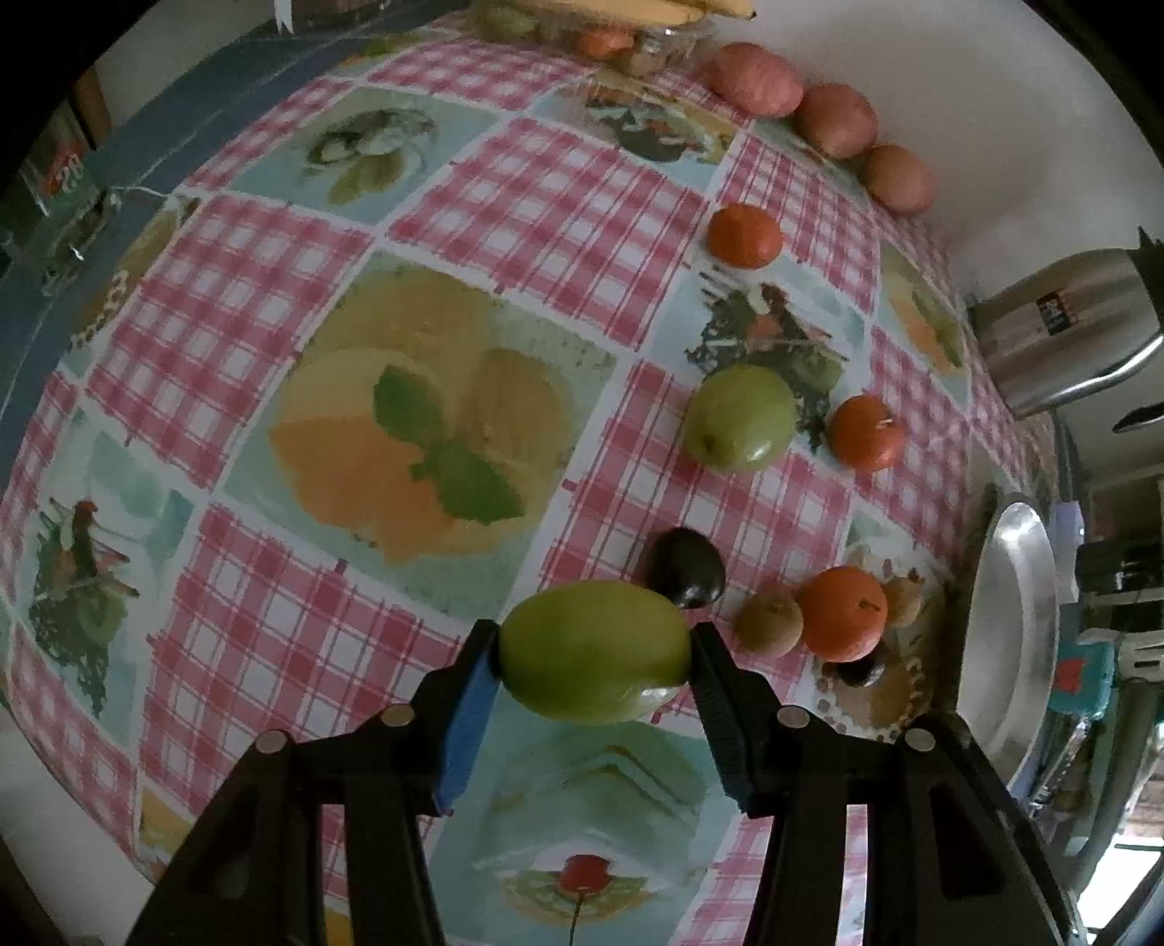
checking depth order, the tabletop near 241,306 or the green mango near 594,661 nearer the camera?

the green mango

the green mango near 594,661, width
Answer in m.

0.045 meters

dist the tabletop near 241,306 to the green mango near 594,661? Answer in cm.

19.0 centimeters

